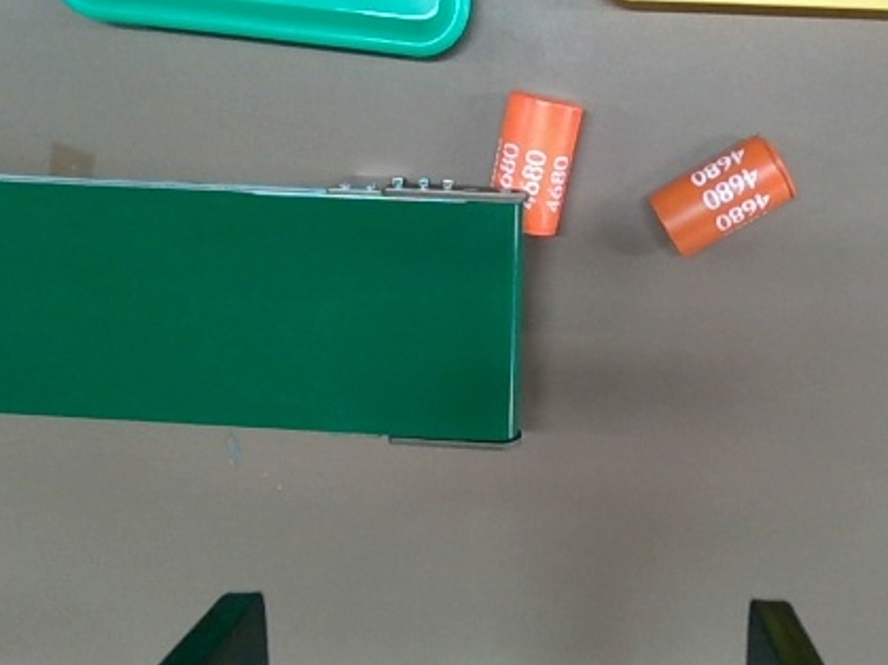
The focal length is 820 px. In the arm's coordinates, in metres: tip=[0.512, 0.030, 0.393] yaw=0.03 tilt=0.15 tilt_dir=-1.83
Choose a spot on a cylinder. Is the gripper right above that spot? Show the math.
Cylinder: pixel (740, 185)
Where the gripper would land: (572, 254)
Gap right in the picture ≈ 0.103 m
Gap up in the picture ≈ 0.050 m
Picture right, in the arm's axes = (cos(yaw), sin(yaw)) = (cos(0.03), sin(0.03)) = (1.000, 0.030)
Picture up, in the arm's axes = (-sin(yaw), cos(yaw)) = (-0.030, 1.000)
Move = gap right · picture right + gap up · picture up = 0.103 · (1.000, 0.030) + 0.050 · (-0.030, 1.000) = (0.101, 0.053) m
Goal = tip + move = (0.512, 0.030) + (0.101, 0.053) = (0.613, 0.083) m
Length of the move = √(0.101² + 0.053²) = 0.114 m
Lined up (within 0.02 m)? 0.114 ≥ 0.02, so no
